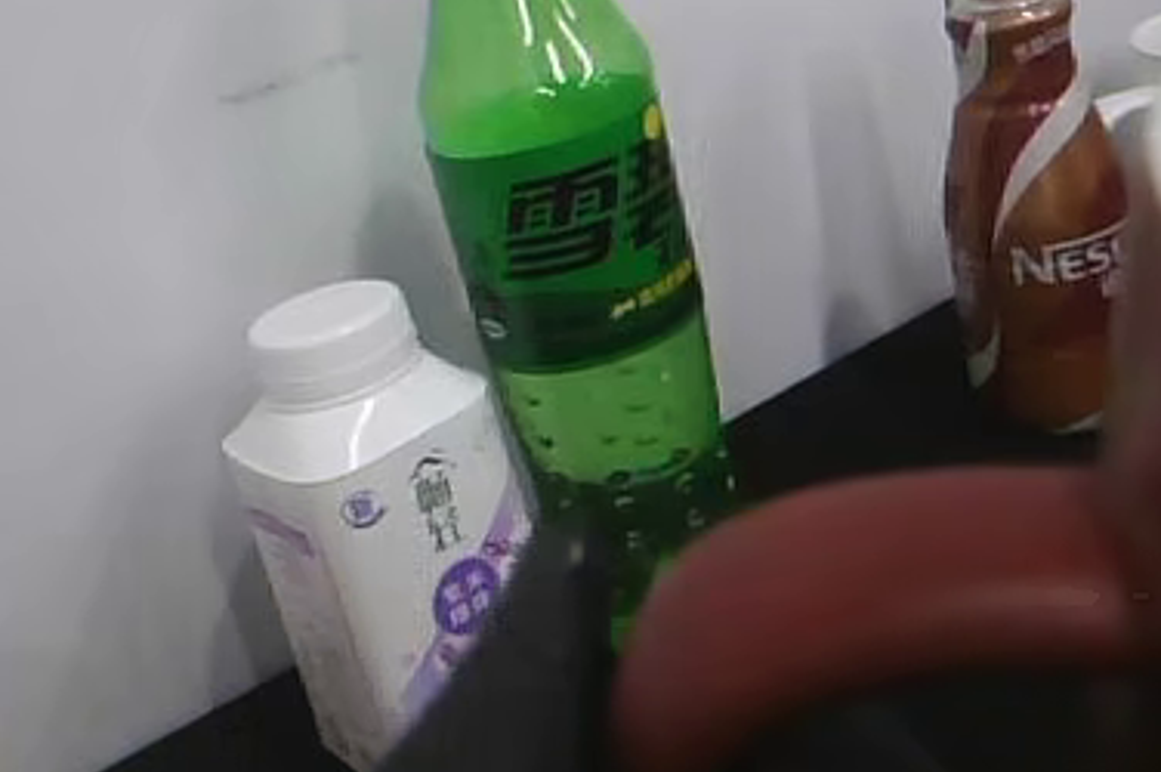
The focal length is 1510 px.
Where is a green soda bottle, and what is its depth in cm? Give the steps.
Position in the image: (538, 100)
Opposite edges: (449, 217), (673, 168)
Apparent span = √((673 − 449)² + (217 − 168)²) = 229 px
True span ≈ 5.6 cm
Distance = focal length × true span ÷ apparent span = 1510 × 5.6 ÷ 229 = 36.9 cm
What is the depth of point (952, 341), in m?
0.542
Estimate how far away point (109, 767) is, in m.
0.406
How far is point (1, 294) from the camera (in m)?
0.379
